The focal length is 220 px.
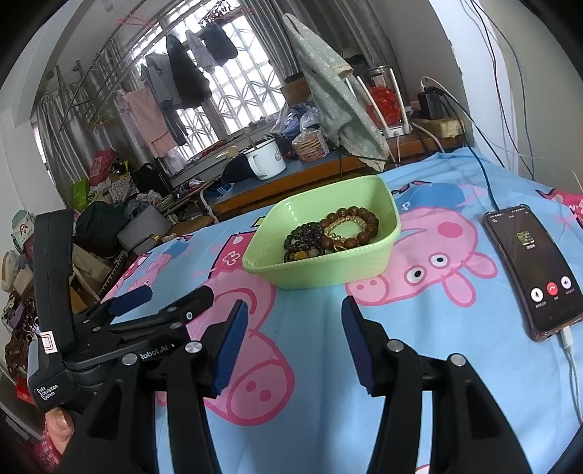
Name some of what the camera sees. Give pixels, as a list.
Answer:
- phone (535, 269)
- brown bracelet (364, 225)
- bead bracelets (329, 236)
- dark bracelet (304, 240)

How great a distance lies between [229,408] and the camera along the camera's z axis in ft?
0.523

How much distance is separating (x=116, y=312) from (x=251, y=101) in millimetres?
2122

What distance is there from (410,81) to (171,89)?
5.001 ft

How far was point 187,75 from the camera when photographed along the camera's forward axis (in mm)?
1088

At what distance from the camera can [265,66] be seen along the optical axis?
1.495 meters

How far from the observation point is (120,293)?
50.2 cm

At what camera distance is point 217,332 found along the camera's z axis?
0.294 feet

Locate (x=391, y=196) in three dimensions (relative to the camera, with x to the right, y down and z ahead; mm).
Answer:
(107, -58, 225)

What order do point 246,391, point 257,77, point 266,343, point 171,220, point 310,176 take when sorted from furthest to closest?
point 171,220
point 257,77
point 310,176
point 266,343
point 246,391

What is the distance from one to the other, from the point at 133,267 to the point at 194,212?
1.300 m

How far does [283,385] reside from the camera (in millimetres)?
164

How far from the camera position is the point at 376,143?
15.54 inches

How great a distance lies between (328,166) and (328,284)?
333mm

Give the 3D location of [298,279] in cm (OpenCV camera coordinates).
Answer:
(0.4, 3.2, 22.8)

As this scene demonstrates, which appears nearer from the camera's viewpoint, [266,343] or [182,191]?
[266,343]

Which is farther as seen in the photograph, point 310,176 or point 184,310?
point 310,176

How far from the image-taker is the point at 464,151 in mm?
334
